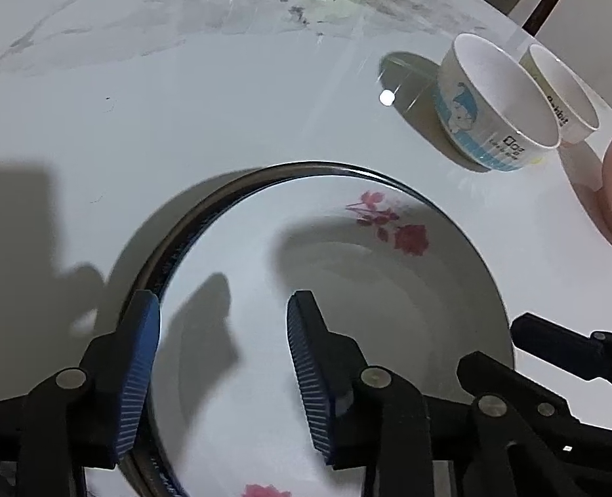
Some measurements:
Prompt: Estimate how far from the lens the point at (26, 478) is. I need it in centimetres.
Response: 4.6cm

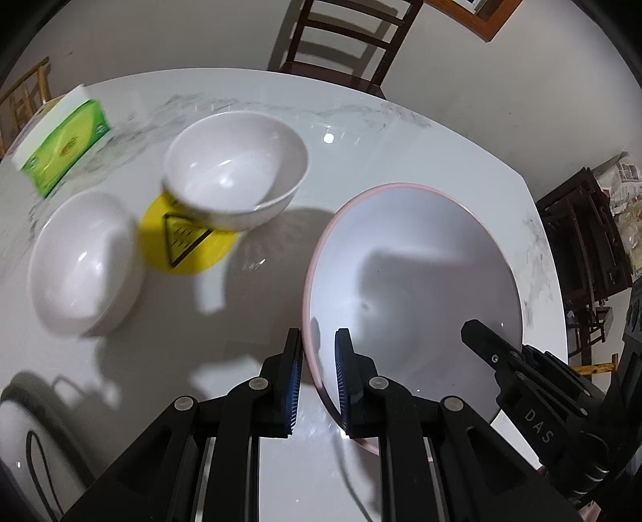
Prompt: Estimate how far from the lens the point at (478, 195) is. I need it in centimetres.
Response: 34.0cm

